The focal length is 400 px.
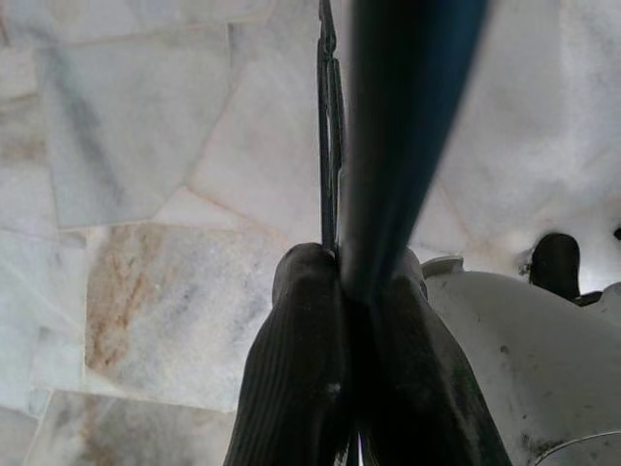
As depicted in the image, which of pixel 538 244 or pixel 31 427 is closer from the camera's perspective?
pixel 538 244

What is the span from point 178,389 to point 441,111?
772 millimetres

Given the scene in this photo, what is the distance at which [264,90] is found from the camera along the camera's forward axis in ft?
2.145

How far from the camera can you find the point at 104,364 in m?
0.729

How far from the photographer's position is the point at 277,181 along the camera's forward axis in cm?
66.2

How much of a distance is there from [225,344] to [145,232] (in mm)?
245

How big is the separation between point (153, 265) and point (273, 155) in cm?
29.0

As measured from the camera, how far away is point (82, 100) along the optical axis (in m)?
0.690

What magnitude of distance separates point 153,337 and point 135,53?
499 mm

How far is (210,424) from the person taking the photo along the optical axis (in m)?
0.720

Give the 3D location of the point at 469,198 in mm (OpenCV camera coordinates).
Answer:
(251, -52, 626)

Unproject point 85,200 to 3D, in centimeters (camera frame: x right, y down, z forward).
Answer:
(-40.4, -5.6, 70.6)

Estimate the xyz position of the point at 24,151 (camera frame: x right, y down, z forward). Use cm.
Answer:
(-51.5, -14.3, 70.8)

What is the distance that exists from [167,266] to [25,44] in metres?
0.461

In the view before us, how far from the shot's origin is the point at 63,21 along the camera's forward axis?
68.3cm

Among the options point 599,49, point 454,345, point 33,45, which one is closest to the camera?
point 454,345

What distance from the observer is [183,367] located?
71.7 centimetres

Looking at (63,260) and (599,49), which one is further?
(63,260)

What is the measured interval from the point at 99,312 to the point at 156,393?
0.183 meters

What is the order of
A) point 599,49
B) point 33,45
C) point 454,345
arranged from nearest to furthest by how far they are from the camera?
point 454,345
point 599,49
point 33,45

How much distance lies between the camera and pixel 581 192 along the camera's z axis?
0.611 meters

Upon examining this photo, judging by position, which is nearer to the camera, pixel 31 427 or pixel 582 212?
pixel 582 212

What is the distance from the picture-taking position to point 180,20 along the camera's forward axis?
65.9cm
